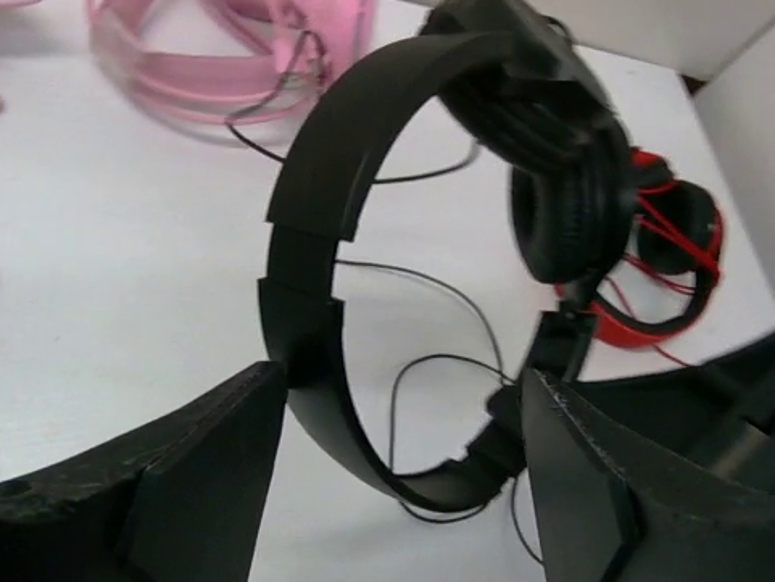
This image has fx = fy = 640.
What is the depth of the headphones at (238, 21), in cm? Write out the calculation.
Physical size ≈ 19.8 cm
Opposite edges: (89, 21), (371, 21)
Size in pixels = 371 - 89 = 282 px
Distance = focal length · physical size / size in pixels = 640 · 19.8 / 282 = 44.9 cm
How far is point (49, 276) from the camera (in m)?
0.382
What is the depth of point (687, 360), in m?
0.601
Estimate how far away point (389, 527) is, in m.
0.410
